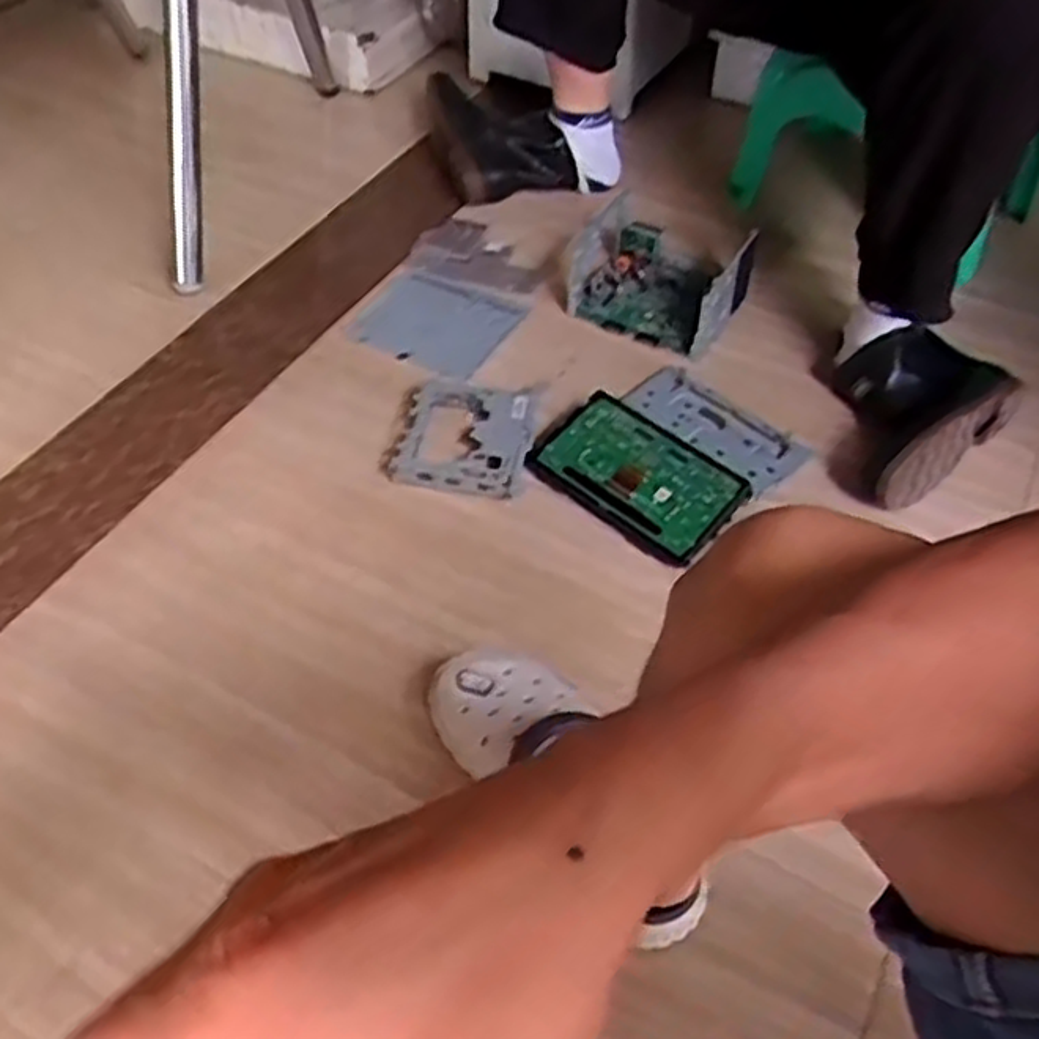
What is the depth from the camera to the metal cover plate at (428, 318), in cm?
125.4
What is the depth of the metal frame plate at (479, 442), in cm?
112.5
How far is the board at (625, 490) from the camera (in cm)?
108.7
